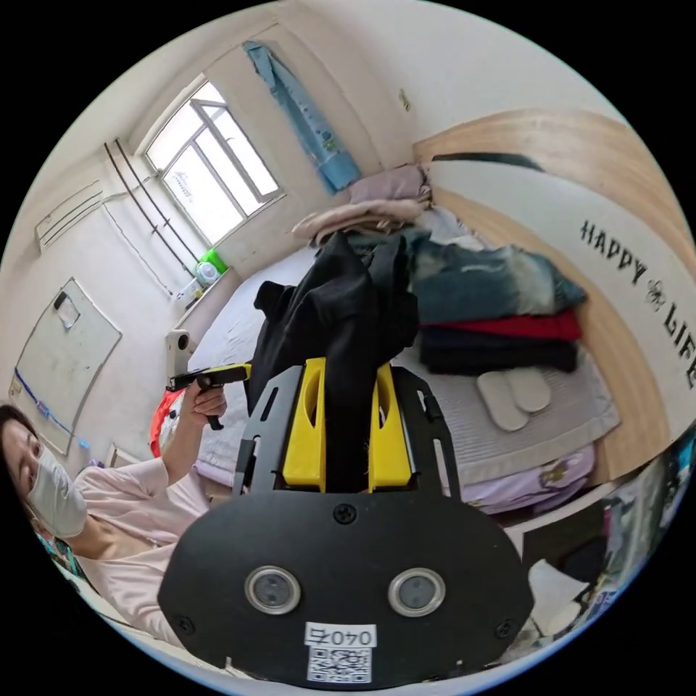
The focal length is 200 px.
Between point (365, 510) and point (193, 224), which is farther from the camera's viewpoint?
point (193, 224)

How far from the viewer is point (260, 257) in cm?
208.2

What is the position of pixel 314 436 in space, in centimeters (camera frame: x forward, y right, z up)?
(7.0, -1.3, -3.0)

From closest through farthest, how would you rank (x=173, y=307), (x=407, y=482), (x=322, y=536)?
(x=322, y=536)
(x=407, y=482)
(x=173, y=307)

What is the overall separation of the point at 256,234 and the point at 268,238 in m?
0.161

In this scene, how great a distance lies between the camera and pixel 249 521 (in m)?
0.039

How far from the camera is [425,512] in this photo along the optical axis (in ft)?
0.140

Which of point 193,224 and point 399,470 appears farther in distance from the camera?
point 193,224

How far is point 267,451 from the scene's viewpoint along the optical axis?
0.064m

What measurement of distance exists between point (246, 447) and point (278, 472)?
0.017 m

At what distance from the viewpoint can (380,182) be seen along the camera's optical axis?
1.186m

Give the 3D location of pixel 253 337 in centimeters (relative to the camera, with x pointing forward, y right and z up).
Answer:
(100.9, -51.1, 9.1)

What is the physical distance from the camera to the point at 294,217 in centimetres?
173.8

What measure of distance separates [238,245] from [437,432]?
270.7cm

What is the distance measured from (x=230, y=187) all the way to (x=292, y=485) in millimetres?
2774

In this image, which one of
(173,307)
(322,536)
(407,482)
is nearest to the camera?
(322,536)

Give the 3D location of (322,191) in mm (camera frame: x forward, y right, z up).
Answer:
(1529, -254, 1513)

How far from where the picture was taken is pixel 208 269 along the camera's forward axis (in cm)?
191.3

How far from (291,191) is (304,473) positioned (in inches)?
88.24

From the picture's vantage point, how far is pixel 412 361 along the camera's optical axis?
460 millimetres

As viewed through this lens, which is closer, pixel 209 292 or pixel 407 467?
pixel 407 467

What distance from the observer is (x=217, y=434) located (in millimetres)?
631

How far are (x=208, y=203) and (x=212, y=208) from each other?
0.293 feet
